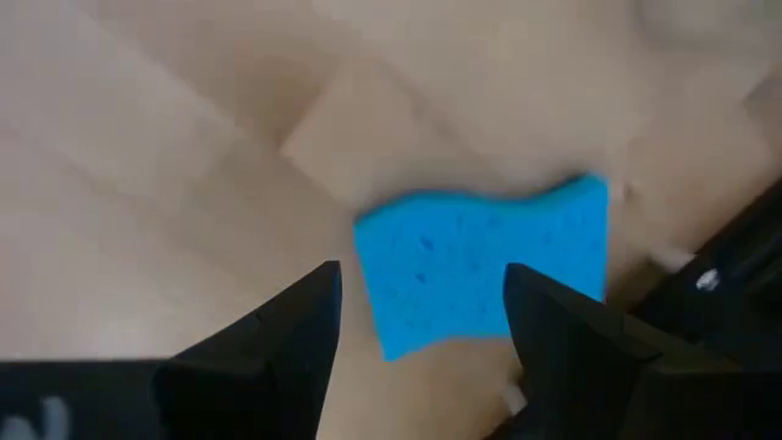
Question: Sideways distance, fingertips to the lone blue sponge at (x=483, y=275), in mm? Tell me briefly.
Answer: 25 millimetres to the right, approximately.

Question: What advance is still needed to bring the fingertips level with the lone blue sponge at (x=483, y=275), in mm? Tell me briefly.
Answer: Looks like 38 millimetres.

